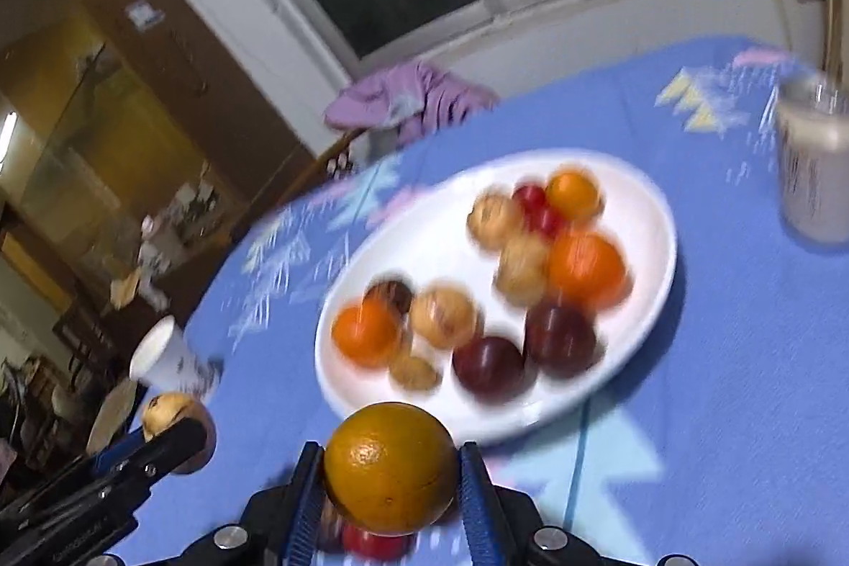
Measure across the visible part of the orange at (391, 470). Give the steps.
True size: about 3.6 cm
Edge pixels: (391, 402), (391, 535)
Size in pixels = 535 - 402 = 133 px
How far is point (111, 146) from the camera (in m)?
1.196
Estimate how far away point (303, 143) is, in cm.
147.9
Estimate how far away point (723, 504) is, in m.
0.143
